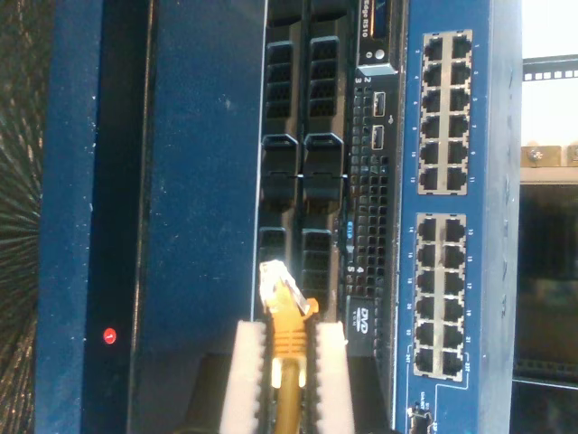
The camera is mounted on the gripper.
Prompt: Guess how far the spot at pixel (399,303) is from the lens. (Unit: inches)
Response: The spot at pixel (399,303) has a depth from the camera of 12.1 in.

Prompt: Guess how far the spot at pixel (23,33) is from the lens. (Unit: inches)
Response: The spot at pixel (23,33) has a depth from the camera of 11.5 in.

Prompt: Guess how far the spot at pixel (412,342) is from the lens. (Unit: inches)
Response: The spot at pixel (412,342) has a depth from the camera of 11.9 in.

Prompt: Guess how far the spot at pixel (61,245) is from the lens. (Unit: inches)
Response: The spot at pixel (61,245) has a depth from the camera of 14.6 in.

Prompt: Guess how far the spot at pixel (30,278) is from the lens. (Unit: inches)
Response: The spot at pixel (30,278) has a depth from the camera of 12.1 in.

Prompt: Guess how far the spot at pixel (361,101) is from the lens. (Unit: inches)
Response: The spot at pixel (361,101) has a depth from the camera of 12.3 in.

